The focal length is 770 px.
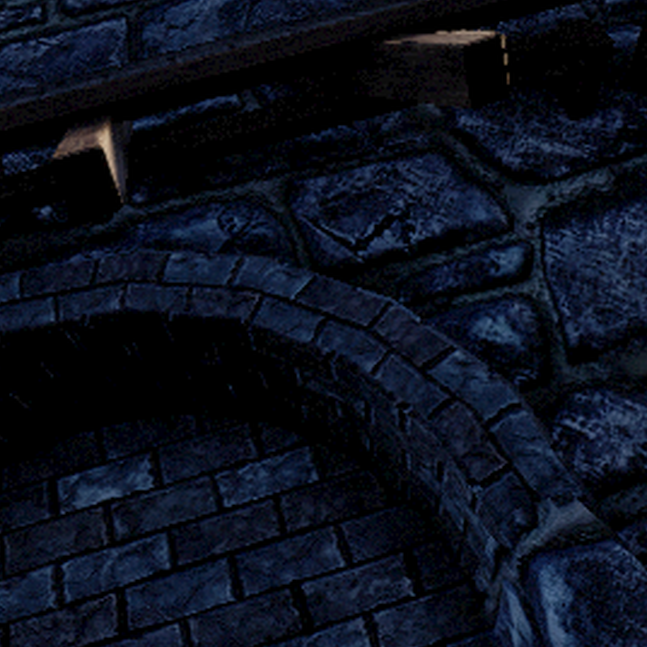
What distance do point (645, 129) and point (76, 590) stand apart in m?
3.08

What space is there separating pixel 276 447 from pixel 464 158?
5.05ft

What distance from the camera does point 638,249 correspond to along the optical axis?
296 cm

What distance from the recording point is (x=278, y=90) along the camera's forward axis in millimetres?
3530

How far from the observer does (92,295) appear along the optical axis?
292 cm

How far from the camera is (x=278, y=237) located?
3.10m

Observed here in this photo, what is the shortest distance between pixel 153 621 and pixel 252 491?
2.13 ft

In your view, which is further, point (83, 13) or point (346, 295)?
point (83, 13)

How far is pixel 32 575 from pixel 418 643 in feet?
5.32

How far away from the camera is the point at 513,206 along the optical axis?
3099 millimetres

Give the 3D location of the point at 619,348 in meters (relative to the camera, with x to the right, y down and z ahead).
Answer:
(1.03, 0.07, 2.76)

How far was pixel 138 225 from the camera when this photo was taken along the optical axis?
3184mm

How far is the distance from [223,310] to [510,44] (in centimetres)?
153

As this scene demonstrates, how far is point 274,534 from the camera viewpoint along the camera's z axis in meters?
3.39

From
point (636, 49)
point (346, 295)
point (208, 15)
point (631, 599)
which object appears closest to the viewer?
point (631, 599)

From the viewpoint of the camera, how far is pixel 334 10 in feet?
12.0

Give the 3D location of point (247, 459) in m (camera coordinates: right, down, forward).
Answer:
(-0.35, 0.60, 3.56)

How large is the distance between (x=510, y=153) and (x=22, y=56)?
2.47 m

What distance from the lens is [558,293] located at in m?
2.89

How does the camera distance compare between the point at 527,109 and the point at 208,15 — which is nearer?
the point at 527,109

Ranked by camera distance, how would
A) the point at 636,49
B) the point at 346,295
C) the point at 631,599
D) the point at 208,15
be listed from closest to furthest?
the point at 631,599 → the point at 346,295 → the point at 636,49 → the point at 208,15

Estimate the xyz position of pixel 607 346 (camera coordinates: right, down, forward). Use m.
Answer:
(0.99, 0.07, 2.77)

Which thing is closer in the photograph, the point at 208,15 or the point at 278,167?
the point at 278,167
